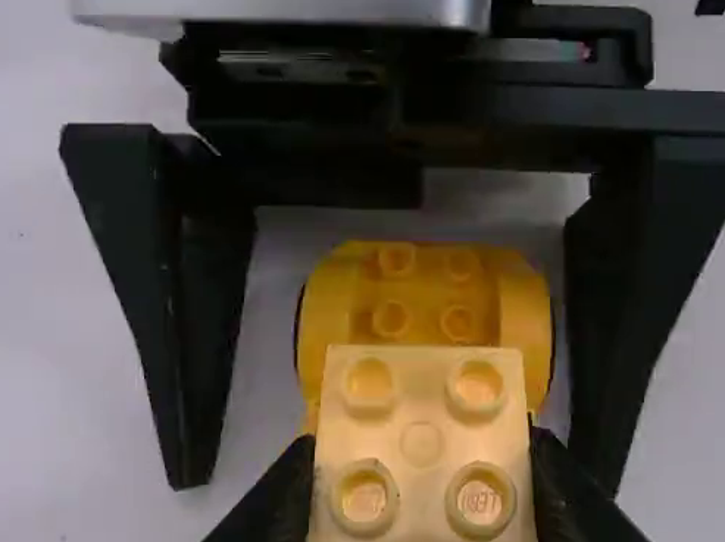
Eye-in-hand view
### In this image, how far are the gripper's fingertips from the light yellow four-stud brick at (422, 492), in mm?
12 mm.

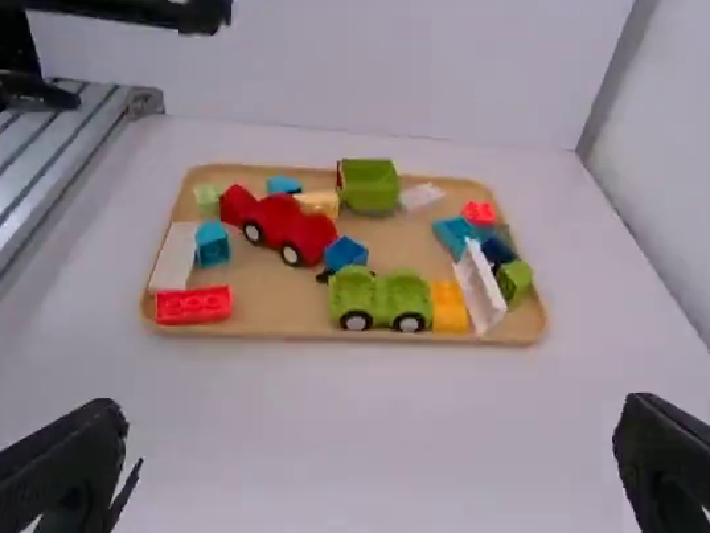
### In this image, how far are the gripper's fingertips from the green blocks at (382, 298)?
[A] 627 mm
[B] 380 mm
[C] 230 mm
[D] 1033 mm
[B]

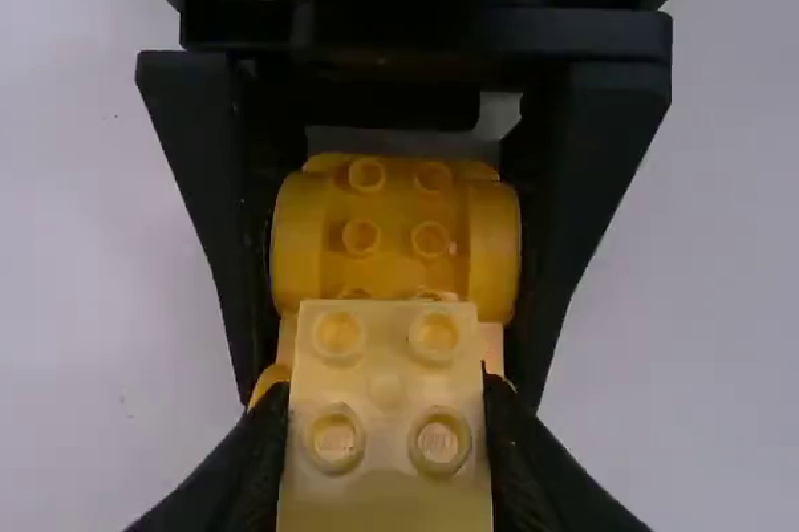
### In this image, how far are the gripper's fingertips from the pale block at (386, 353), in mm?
12 mm.

